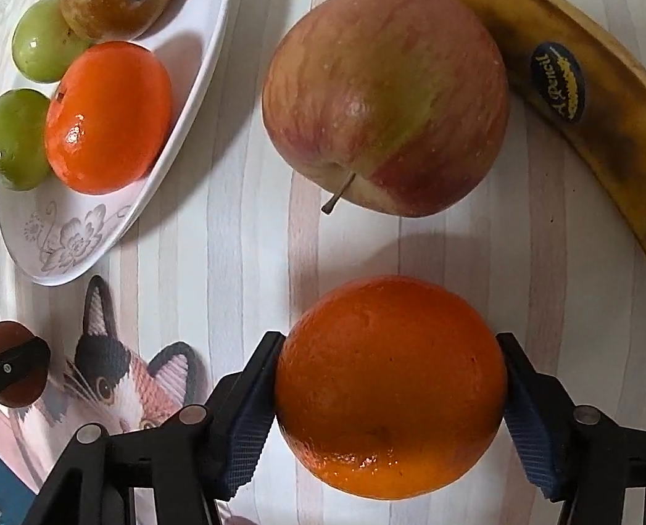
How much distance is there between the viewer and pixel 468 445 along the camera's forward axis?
0.080 metres

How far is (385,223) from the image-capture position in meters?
0.127

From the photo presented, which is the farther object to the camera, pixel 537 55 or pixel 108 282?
pixel 108 282

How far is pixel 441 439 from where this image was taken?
0.079 meters

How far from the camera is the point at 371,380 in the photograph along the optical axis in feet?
0.268

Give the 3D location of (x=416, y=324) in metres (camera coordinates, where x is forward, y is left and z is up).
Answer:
(0.085, -0.021, -0.014)

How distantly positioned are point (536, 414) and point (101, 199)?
0.643ft

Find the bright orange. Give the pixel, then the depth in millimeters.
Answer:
(391, 387), 80 millimeters

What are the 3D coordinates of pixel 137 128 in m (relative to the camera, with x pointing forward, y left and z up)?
(0.120, 0.069, 0.046)

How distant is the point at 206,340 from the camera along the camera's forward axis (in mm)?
154

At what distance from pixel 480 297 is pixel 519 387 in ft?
0.137

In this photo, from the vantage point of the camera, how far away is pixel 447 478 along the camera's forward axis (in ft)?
0.273

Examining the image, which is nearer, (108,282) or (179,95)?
(179,95)

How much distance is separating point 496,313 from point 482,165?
2.24 inches

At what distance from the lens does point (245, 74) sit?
146mm

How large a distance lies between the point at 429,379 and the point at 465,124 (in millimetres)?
56

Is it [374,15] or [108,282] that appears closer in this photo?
[374,15]

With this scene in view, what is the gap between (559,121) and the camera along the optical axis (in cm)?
9.6

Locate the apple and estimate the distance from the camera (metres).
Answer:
[385,106], 0.070 metres
